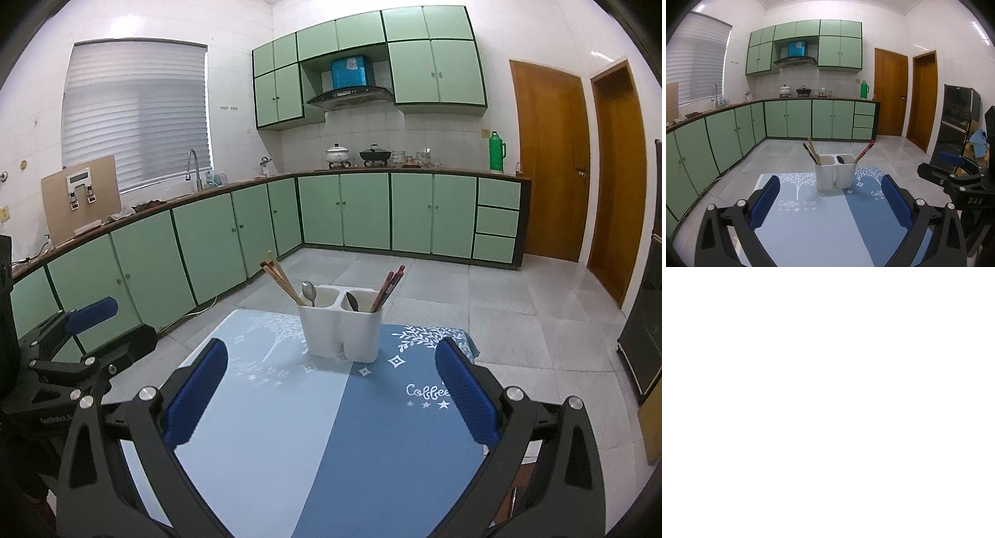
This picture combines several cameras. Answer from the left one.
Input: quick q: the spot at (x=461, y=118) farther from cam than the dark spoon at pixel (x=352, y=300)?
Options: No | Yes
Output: Yes
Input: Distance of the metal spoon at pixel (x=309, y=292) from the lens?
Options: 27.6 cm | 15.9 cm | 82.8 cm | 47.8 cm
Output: 47.8 cm
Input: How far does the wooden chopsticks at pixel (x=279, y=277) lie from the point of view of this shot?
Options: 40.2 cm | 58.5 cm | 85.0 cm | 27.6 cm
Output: 40.2 cm
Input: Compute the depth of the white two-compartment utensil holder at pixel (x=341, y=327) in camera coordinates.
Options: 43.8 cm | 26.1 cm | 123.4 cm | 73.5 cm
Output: 43.8 cm
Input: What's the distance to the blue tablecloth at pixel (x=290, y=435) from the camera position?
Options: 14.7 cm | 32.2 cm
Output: 32.2 cm
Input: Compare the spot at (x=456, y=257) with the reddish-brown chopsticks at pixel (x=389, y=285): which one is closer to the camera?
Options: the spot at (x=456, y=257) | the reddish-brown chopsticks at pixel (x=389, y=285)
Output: the reddish-brown chopsticks at pixel (x=389, y=285)
